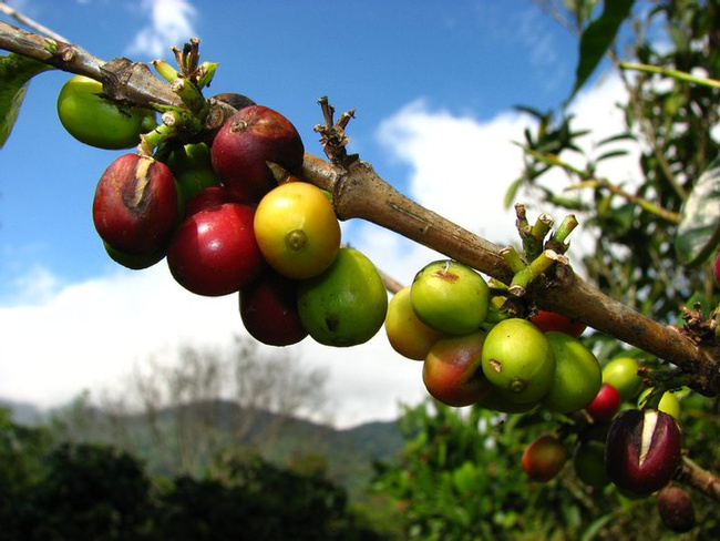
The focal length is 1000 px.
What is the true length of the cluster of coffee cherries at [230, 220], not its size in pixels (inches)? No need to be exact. 2 inches
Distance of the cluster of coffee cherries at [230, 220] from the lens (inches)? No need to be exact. 6 inches
